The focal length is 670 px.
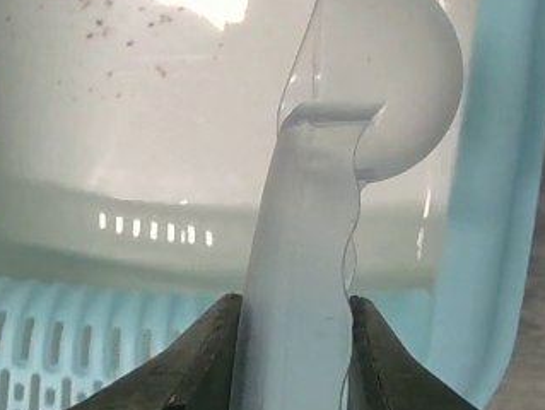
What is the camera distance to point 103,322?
294mm

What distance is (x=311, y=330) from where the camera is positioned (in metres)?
0.129

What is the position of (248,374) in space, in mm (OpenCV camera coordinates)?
(-4, 32, 126)

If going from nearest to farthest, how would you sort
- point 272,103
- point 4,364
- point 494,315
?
1. point 494,315
2. point 4,364
3. point 272,103

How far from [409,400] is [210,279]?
0.304 meters

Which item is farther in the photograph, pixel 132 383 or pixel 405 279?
pixel 405 279

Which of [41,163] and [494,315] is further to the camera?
[41,163]

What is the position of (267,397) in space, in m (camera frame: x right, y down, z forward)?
(-0.001, 0.035, 0.122)

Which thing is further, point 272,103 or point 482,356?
point 272,103

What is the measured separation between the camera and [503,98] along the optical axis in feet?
0.702

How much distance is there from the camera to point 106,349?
292mm

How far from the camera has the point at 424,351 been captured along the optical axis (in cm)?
25.8

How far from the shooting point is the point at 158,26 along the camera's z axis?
35.4cm

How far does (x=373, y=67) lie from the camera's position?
165 millimetres

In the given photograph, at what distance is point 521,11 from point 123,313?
7.86 inches

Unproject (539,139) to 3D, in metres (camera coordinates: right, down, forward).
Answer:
(0.096, -0.024, 0.237)

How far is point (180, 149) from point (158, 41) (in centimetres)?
5.7

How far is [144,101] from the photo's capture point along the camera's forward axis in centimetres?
36.4

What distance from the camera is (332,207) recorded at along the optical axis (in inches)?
5.73

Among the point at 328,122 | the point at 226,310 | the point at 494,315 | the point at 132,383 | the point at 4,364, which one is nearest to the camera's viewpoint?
the point at 132,383

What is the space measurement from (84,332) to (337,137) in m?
0.181

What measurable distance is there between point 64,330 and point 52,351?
1.0cm

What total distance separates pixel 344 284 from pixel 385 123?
4.8cm
